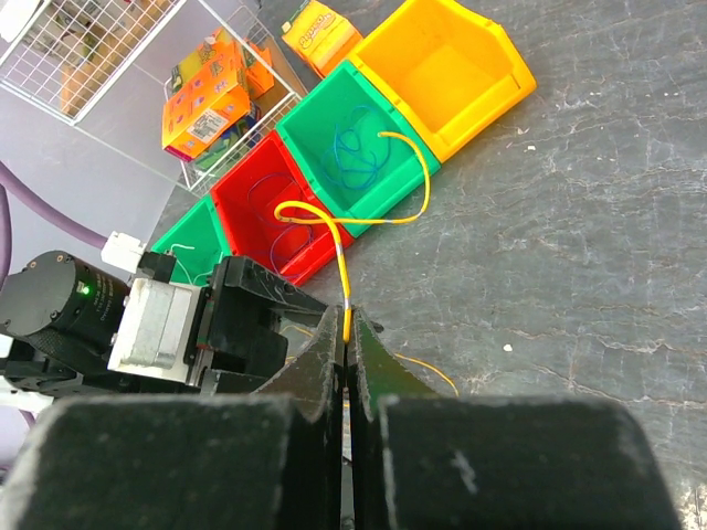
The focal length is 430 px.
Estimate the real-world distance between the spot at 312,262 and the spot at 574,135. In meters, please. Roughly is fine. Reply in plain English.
The spot at 574,135 lies at a distance from the spot at 312,262 of about 0.29m.
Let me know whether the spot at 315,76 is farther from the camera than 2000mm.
no
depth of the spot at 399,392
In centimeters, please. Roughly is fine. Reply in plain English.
The distance between the lens and the spot at 399,392 is 8cm.
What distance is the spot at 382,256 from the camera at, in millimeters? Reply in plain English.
The estimated depth of the spot at 382,256 from the camera is 478mm.
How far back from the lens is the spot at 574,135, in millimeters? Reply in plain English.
From the lens, the spot at 574,135 is about 411mm away.
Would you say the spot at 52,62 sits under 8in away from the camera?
no
